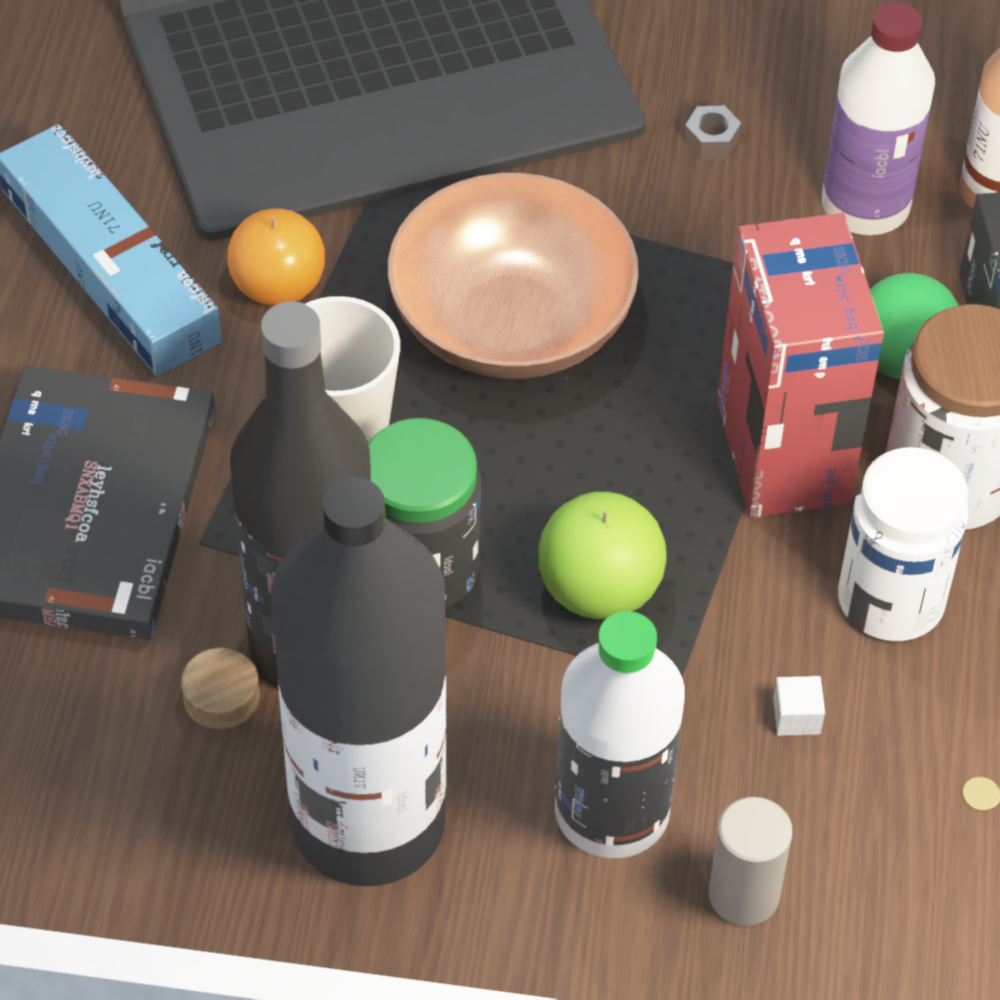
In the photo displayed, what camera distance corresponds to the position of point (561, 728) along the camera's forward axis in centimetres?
160.2

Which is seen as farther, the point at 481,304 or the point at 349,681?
the point at 481,304

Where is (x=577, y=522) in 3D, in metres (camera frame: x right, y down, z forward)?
(0.045, 0.013, 1.717)

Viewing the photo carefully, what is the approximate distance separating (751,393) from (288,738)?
36.8 centimetres

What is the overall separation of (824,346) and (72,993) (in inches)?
22.47

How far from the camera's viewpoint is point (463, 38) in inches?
79.41

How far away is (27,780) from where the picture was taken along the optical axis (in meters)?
1.692

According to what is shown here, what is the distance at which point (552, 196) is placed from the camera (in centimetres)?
190.0

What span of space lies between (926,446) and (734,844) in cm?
29.4

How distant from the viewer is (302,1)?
80.14 inches

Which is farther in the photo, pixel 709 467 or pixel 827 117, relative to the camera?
pixel 827 117

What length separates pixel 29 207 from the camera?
191.4 centimetres

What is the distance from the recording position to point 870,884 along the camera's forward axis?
1.661 m

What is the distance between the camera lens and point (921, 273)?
6.296 feet

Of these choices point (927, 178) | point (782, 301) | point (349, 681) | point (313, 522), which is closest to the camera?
point (349, 681)

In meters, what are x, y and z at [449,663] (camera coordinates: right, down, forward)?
(-0.030, 0.096, 1.741)

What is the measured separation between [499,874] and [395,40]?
0.637 m
